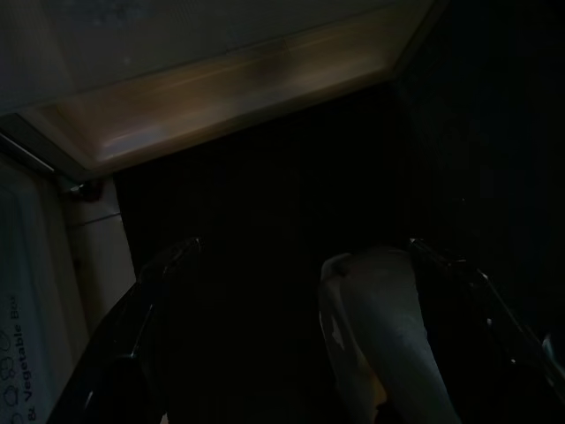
measured depth of the surface at <125, 329> ... 2.7 inches
the surface at <24, 383> depth (from camera) ... 12.1 inches
distant one of the surface at <522, 327>, the surface at <481, 186> ... The surface at <481, 186>
the surface at <468, 185> z-depth ... 21.9 inches
distance the surface at <522, 327> to the surface at <24, 383> ... 15.1 inches
closest to lens, the surface at <37, 360> or the surface at <482, 298> ... The surface at <482, 298>
